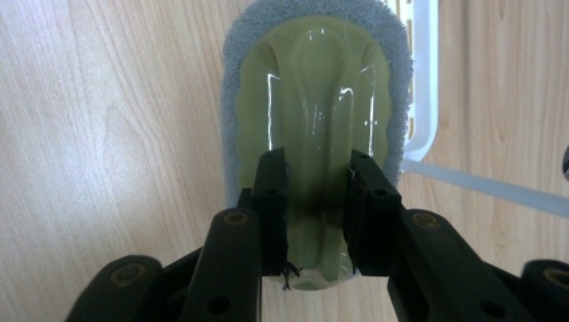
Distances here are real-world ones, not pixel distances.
the point at (x=329, y=218) distance from the point at (x=479, y=248): 247 mm
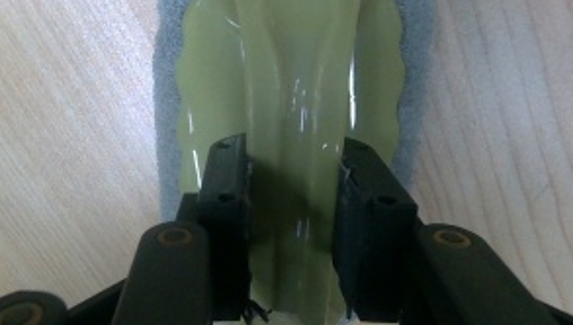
the point at (x=554, y=183) distance from the point at (x=98, y=196): 166 mm
